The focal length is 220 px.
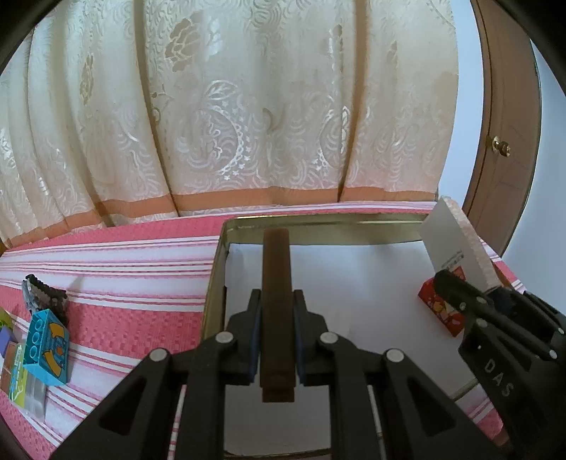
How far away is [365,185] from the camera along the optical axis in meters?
0.344

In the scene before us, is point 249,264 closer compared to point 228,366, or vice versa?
point 228,366

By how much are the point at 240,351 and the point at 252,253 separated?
0.519ft

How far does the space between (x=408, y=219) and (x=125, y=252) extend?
0.381m

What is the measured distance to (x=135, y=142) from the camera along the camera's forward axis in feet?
0.753

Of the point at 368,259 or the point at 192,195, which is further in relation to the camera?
the point at 192,195

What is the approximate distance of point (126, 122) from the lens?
206 mm

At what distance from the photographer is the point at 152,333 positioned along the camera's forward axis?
157 millimetres

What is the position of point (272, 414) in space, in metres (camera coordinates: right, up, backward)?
(-0.003, -0.112, -0.108)

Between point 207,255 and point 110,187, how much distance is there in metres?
0.227

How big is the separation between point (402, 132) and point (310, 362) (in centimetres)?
37.3

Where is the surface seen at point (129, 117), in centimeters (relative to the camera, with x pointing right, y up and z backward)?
(-19.7, 16.8, -20.3)

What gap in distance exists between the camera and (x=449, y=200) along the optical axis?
12.2 cm

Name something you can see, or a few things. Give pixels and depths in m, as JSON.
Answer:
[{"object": "striped cloth", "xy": [134, 282], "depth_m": 0.205}, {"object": "dark brown bar", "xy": [275, 282], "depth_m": 0.111}]

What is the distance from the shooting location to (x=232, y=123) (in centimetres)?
25.0

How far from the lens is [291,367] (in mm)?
81

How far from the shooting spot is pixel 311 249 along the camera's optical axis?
239 mm

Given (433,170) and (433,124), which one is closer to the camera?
(433,124)
